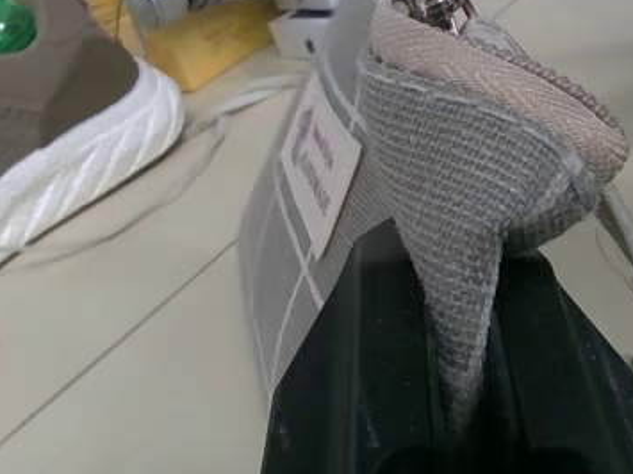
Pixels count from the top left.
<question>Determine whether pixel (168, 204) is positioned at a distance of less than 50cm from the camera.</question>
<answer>yep</answer>
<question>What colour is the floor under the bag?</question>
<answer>The floor is a pale cream or off-white.</answer>
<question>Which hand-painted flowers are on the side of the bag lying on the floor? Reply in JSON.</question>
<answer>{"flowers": null, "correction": "The side of the bag has a pattern of pale crossing lines, not flowers."}</answer>
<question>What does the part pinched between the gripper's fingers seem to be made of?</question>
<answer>It seems to be made of a coarse woven fabric.</answer>
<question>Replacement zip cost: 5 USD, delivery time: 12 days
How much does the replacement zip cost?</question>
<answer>The replacement zip costs 5 USD.</answer>
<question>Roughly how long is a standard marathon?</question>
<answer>A standard marathon is about 42.2 km long.</answer>
